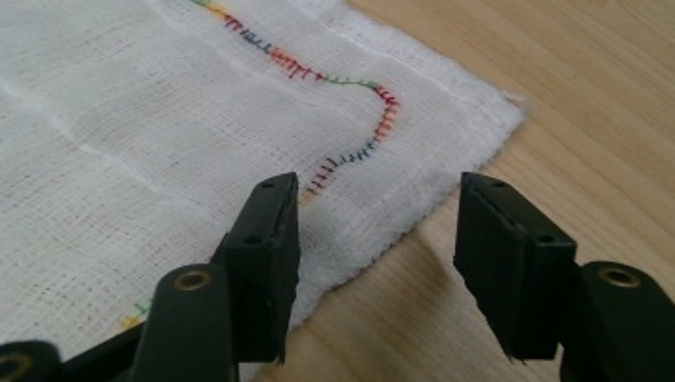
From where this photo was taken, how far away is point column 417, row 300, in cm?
Approximately 11.2 cm.
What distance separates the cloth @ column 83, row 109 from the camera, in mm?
Approximately 119 mm.
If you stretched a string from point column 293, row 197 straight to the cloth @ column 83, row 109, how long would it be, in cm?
Approximately 7.6 cm.
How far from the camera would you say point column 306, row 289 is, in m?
Approximately 0.109 m.
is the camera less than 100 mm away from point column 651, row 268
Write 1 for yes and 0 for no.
0
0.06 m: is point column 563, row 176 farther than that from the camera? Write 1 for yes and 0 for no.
1
